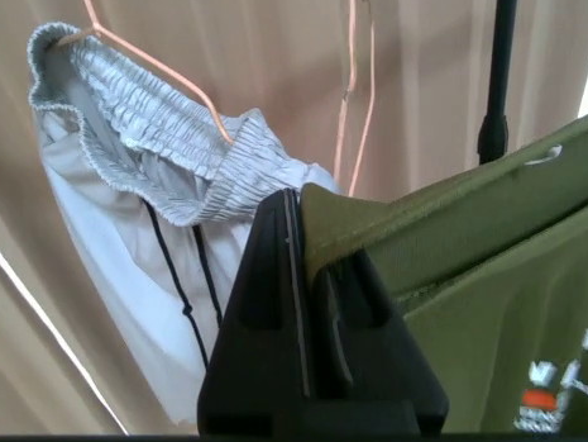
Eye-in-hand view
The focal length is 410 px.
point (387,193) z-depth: 881 millimeters
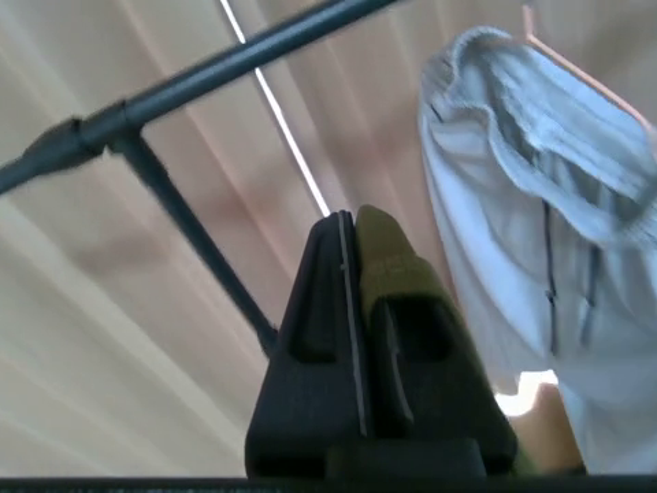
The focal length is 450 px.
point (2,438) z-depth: 945 millimeters
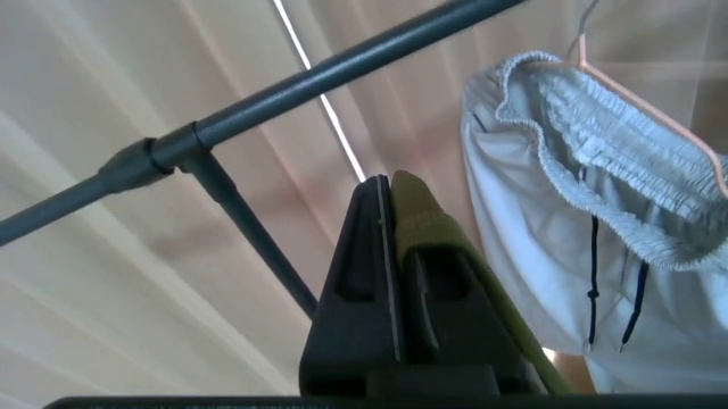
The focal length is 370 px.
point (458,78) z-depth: 603 millimeters
